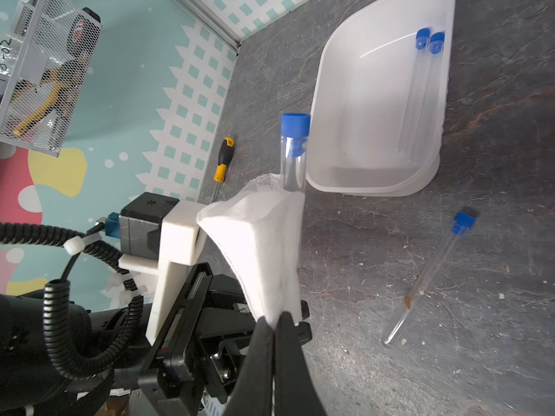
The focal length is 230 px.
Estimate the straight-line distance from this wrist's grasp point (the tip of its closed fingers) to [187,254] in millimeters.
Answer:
72

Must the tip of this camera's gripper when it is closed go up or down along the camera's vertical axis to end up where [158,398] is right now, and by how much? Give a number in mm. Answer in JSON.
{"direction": "down", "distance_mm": 58}

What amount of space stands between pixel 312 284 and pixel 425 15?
37.3cm

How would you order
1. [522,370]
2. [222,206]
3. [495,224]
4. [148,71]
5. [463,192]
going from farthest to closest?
1. [148,71]
2. [463,192]
3. [495,224]
4. [522,370]
5. [222,206]

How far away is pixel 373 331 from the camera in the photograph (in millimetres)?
290

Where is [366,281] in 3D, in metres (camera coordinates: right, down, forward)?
(0.115, 0.089, 0.308)

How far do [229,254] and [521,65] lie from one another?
0.35m

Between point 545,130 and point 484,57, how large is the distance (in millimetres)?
105

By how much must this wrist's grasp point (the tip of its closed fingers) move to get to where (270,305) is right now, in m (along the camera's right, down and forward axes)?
(-0.001, -0.015, -0.010)

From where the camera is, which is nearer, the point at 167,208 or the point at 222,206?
the point at 222,206

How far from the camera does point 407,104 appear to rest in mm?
317

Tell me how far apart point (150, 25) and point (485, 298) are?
84.4 centimetres

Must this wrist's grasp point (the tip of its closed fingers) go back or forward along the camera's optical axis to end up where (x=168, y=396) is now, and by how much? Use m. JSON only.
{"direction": "forward", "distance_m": 0.045}

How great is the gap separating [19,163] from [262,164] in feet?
1.67

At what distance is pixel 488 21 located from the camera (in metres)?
0.28

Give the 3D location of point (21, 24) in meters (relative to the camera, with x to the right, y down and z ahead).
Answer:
(-0.482, -0.322, 0.415)

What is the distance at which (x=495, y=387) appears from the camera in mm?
216

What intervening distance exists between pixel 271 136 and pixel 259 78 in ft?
0.61

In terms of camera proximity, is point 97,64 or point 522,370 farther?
point 97,64

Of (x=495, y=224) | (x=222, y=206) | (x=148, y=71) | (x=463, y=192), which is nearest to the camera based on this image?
(x=222, y=206)

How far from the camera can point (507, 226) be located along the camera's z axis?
231mm

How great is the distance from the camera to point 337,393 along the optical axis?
0.30 meters

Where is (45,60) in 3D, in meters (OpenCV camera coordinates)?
(-0.393, -0.233, 0.376)

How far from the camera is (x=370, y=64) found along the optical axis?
0.37 meters

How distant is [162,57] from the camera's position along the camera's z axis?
631 mm

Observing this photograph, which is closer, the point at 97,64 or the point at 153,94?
the point at 97,64

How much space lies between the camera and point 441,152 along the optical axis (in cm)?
28.2
